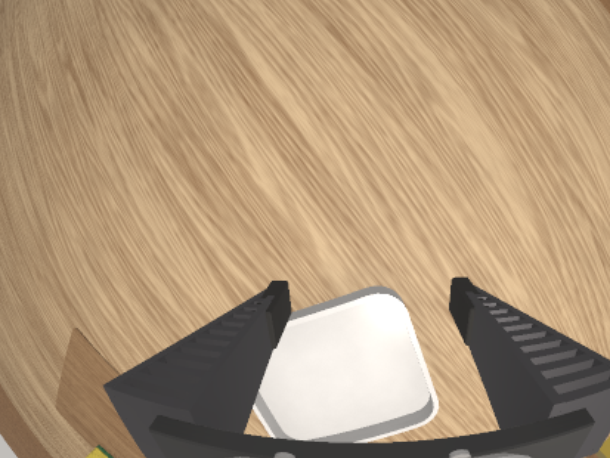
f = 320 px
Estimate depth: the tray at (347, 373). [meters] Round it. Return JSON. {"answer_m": 0.25}
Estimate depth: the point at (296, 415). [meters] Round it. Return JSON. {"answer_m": 0.26}
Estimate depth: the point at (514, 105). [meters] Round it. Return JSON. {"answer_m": 0.20}
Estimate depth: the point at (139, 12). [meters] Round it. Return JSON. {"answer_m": 0.25}
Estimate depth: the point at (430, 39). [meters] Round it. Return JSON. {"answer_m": 0.21}
